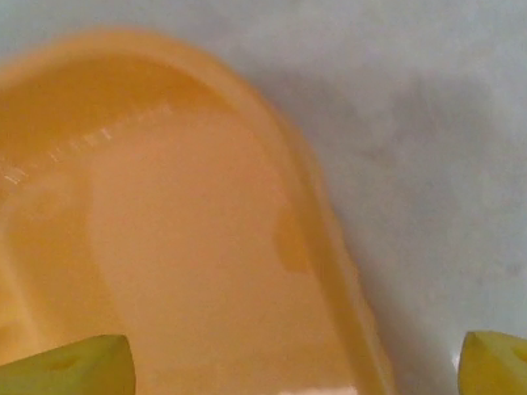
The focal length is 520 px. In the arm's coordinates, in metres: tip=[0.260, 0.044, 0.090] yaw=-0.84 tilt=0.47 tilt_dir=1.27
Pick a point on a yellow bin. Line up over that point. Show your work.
Yellow bin: pixel (106, 187)
Where the gripper would land: (354, 256)
Gap right in the picture ≈ -0.093 m
Gap up in the picture ≈ 0.023 m
Picture right, in the arm's axes = (cos(yaw), sin(yaw)) = (cos(-0.84), sin(-0.84)) = (0.667, -0.745)
Picture up, in the arm's axes = (-sin(yaw), cos(yaw)) = (0.745, 0.667)
Move = gap right · picture right + gap up · picture up = -0.093 · (0.667, -0.745) + 0.023 · (0.745, 0.667) = (-0.045, 0.085) m
New position = tip + move = (0.260, 0.044) + (-0.045, 0.085) = (0.215, 0.129) m
Distance to move = √((-0.045)² + 0.085²) = 0.096 m
Lined up to begin with (within 0.02 m)? 0.096 ≥ 0.02, so no
